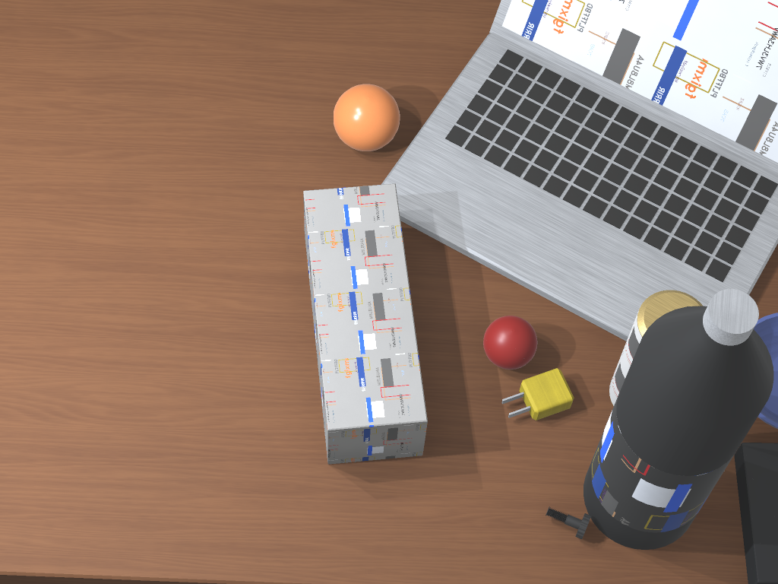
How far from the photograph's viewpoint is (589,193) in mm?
1305

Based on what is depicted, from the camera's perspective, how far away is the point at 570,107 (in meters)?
1.344

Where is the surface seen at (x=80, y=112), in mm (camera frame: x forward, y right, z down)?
(1339, -266, -155)

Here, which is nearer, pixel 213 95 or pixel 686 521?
pixel 686 521

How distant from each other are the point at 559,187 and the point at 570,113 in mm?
76

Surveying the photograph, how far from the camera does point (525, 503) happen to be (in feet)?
3.893

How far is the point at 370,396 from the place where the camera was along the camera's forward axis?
114.8 cm

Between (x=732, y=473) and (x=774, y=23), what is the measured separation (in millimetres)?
368

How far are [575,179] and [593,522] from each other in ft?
0.982

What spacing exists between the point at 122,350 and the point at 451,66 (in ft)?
1.281

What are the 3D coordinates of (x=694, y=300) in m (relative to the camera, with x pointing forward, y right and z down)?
(1.122, 0.221, 0.006)

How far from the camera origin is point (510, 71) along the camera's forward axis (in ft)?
4.460

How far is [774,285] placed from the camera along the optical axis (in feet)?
4.210

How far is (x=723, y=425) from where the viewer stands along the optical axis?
96.5 cm

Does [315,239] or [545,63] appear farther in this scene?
[545,63]

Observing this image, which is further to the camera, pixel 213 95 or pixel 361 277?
pixel 213 95

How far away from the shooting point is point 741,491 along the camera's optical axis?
3.895 feet

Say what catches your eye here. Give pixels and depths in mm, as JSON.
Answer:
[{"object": "box", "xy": [364, 325], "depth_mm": 1176}, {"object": "laptop", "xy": [608, 152], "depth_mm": 1323}]
